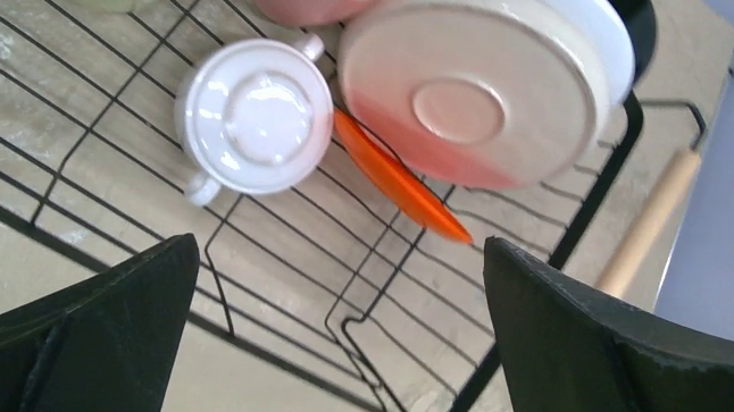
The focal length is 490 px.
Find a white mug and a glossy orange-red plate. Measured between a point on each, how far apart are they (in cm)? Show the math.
White mug: pixel (255, 103), depth: about 32.4 cm
Glossy orange-red plate: pixel (415, 200), depth: about 33.0 cm
Offset across the image: about 12.4 cm
Depth offset = 33.0 - 32.4 = 0.6 cm
Total distance = sqrt(offset across the image^2 + depth offset^2) = sqrt(12.4^2 + 0.6^2) = 12.4 cm
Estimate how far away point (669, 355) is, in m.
0.063
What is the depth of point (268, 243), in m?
0.428
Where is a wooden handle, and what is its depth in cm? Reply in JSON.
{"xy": [676, 181], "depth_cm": 36.1}
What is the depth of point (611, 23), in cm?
30.4
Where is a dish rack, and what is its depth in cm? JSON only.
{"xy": [385, 309], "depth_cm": 50.0}
